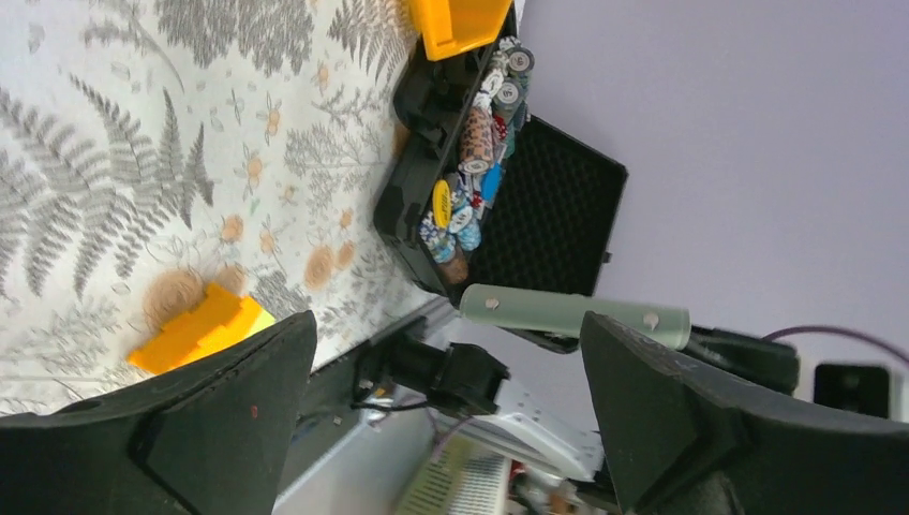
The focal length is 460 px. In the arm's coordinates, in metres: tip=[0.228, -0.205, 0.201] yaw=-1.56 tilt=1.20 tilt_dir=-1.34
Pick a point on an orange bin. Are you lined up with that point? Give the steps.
Orange bin: pixel (462, 23)
Spot straight below the gripper: (60, 205)
Error right in the picture ≈ 0.366 m
Error up in the picture ≈ 0.014 m
Picture right, in the arm's axes = (cos(yaw), sin(yaw)) = (cos(-1.56), sin(-1.56)) = (0.011, -1.000)
Picture up, in the arm's axes = (-sin(yaw), cos(yaw)) = (1.000, 0.011)
Move = error right × picture right + error up × picture up = 0.366 × (0.011, -1.000) + 0.014 × (1.000, 0.011) = (0.018, -0.366) m
New position = tip + move = (0.228, -0.205) + (0.018, -0.366) = (0.246, -0.571) m
Distance to move = √(0.018² + (-0.366)²) = 0.366 m
Lined up (within 0.02 m)? 0.366 ≥ 0.02, so no
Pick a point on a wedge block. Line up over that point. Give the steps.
Wedge block: pixel (198, 330)
Spot straight below the gripper: (60, 205)
Error right in the picture ≈ 0.021 m
Error up in the picture ≈ -0.094 m
Picture right, in the arm's axes = (cos(yaw), sin(yaw)) = (cos(-1.56), sin(-1.56)) = (0.011, -1.000)
Picture up, in the arm's axes = (-sin(yaw), cos(yaw)) = (1.000, 0.011)
Move = error right × picture right + error up × picture up = 0.021 × (0.011, -1.000) + (-0.094) × (1.000, 0.011) = (-0.094, -0.022) m
New position = tip + move = (0.228, -0.205) + (-0.094, -0.022) = (0.134, -0.227) m
Distance to move = √((-0.094)² + (-0.022)²) = 0.097 m
Lined up before the move (within 0.02 m)? 0.097 ≥ 0.02, so no
